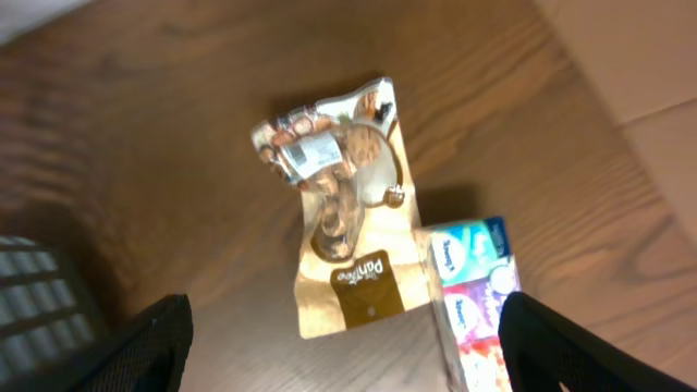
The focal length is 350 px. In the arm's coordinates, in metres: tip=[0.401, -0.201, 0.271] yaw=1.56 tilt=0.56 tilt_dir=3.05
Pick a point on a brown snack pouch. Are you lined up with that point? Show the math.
Brown snack pouch: at (330, 146)
Where the gripper would land: (333, 263)
Offset right in the image ≈ -0.004 m
Offset up in the image ≈ 0.111 m
Image right, in the arm's axes = (cos(yaw), sin(yaw)) = (cos(1.56), sin(1.56)) = (0.011, 1.000)
Image up, in the arm's axes = (-sin(yaw), cos(yaw)) = (-1.000, 0.011)
Move = offset right × image right + offset up × image up = -0.004 × (0.011, 1.000) + 0.111 × (-1.000, 0.011) = (-0.111, -0.003) m
New position = tip + move = (0.401, -0.201) + (-0.111, -0.003) = (0.290, -0.204) m
Distance to move = √((-0.111)² + (-0.003)²) = 0.111 m
Lined up (within 0.02 m)? 0.111 ≥ 0.02, so no
